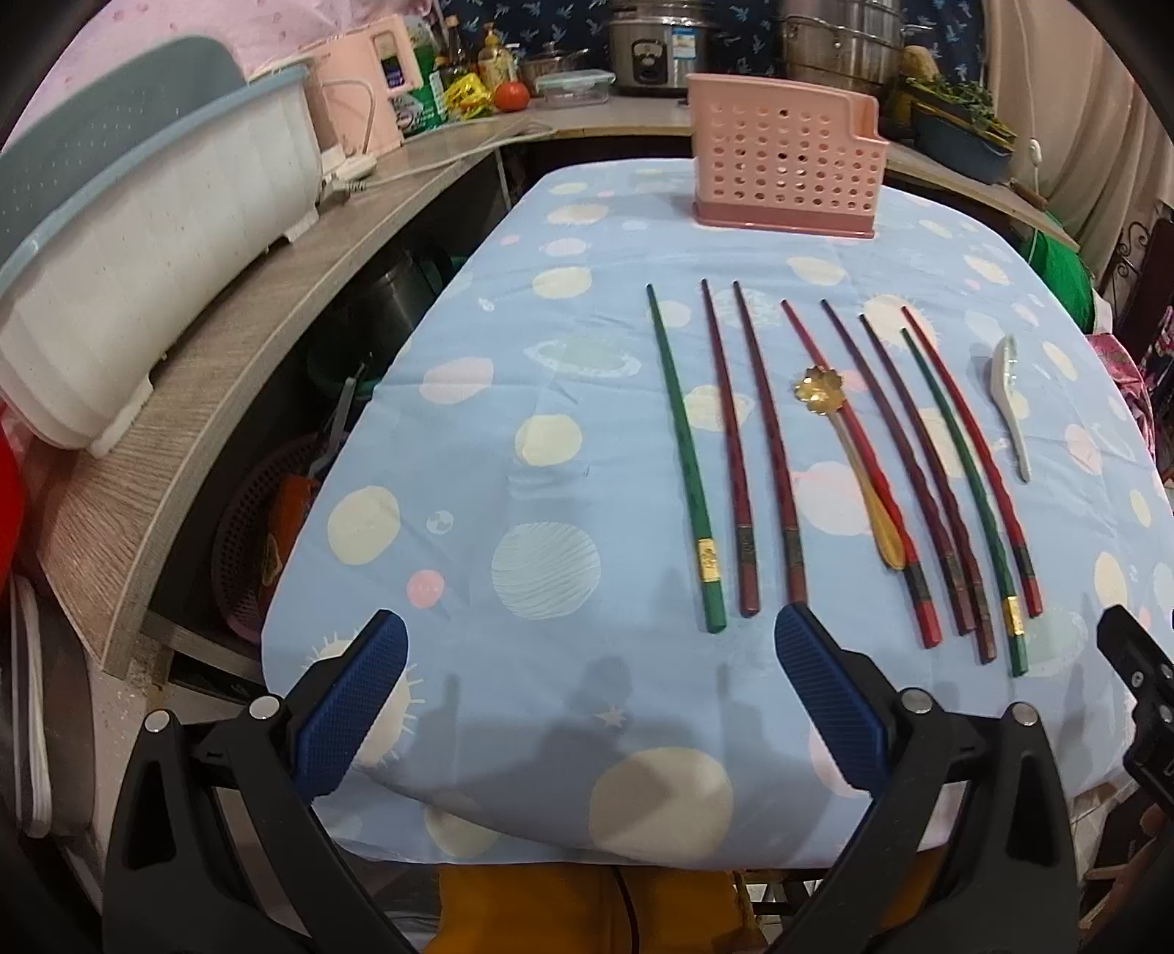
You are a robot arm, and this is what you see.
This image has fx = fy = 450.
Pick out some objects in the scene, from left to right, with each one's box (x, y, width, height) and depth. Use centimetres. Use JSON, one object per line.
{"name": "pink plastic basket", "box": [211, 433, 110, 211], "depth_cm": 45.2}
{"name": "red tomato", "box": [494, 81, 37, 31], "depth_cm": 64.9}
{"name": "green chopstick", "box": [646, 284, 81, 349], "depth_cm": 17.9}
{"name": "pink plastic basket", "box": [688, 74, 200, 164], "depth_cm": 28.4}
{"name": "dark red chopstick", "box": [701, 280, 59, 337], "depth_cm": 16.8}
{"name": "dark red chopstick", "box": [733, 281, 75, 322], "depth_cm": 16.9}
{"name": "dark red chopstick", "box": [781, 300, 161, 348], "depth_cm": 14.2}
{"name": "gold slotted spoon", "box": [794, 368, 112, 202], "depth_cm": 21.7}
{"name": "dark red chopstick", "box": [821, 299, 154, 336], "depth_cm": 14.3}

